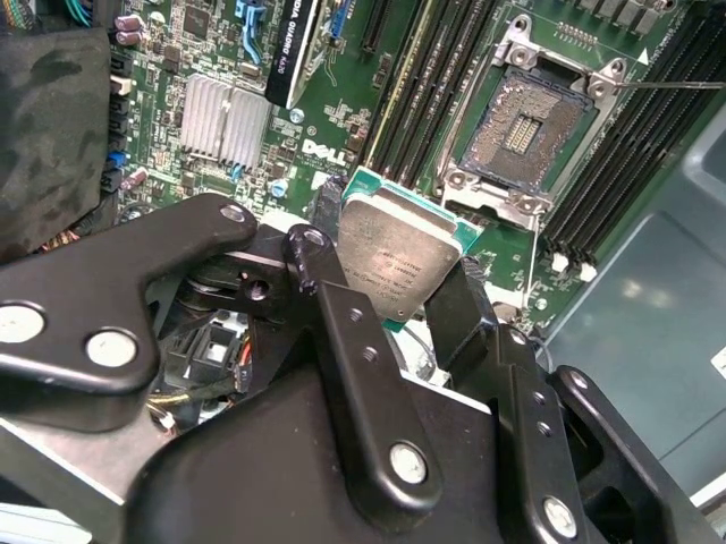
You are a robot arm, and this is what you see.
Question: Measure point <702, 444> to point <361, 462>, straight line. (in meters) Leave out the unit.
Answer: 0.20

Question: So how much further back is point <340, 169> than point <702, 444>, then, in meters? Leave out the unit.
Answer: 0.08

Question: I need to know which of point <711, 272> and point <580, 397> is farther from the camera.
Answer: point <711, 272>

Question: Report the depth value at point <361, 462>. (in meters) Leave out the unit.
Answer: 0.06

Question: At what distance from the camera does point <703, 357> appear, in meters? Leave out the unit.
Answer: 0.20

Question: How far into the scene is point <606, 365>, counting from the camera, in meters? Leave out the unit.
Answer: 0.26

Question: For the log: distance between point <703, 357> and point <580, 397>, in meters? Leave out the unit.
Answer: 0.15

